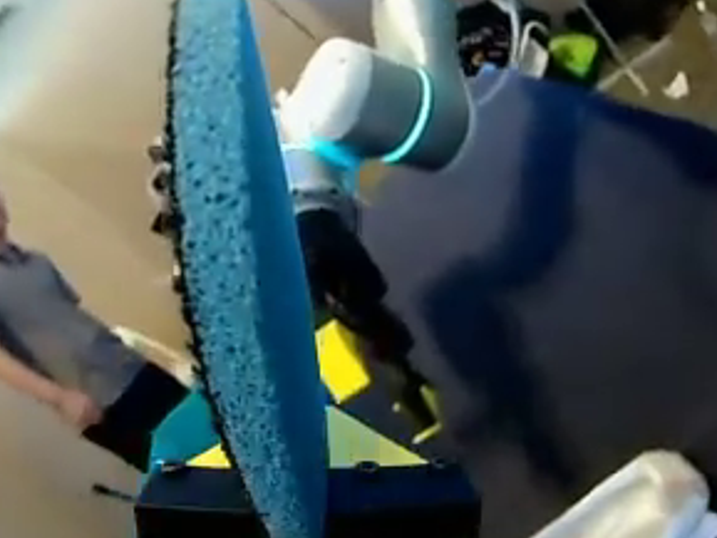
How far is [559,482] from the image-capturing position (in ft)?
1.52

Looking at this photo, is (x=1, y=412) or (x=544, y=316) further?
(x=1, y=412)

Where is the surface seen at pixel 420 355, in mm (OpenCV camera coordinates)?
(87, 123, 729)

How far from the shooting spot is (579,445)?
0.47 metres

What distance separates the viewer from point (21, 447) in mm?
1767

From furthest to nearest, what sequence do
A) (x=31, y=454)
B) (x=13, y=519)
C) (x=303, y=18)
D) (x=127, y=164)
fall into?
(x=127, y=164), (x=303, y=18), (x=31, y=454), (x=13, y=519)

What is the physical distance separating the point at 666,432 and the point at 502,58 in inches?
59.07

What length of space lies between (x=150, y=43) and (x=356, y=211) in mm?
2072

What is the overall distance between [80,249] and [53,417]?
88.4 cm

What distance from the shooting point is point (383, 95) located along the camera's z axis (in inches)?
17.69

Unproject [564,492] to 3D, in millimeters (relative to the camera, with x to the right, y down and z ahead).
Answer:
(201, 220, 451)

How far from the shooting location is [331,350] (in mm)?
291

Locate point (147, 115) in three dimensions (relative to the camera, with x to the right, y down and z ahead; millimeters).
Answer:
(-996, -716, 2265)

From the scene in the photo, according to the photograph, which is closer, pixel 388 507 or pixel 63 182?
pixel 388 507

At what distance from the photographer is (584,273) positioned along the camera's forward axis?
58.7 cm

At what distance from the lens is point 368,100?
444mm

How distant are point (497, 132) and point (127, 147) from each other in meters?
2.04

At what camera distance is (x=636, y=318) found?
498mm

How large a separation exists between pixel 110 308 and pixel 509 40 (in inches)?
86.92

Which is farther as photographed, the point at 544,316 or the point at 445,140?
the point at 544,316

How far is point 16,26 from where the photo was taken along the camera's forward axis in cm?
486.1

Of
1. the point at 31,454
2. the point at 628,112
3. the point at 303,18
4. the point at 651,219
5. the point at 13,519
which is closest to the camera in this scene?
the point at 651,219

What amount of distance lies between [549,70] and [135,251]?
2.25m
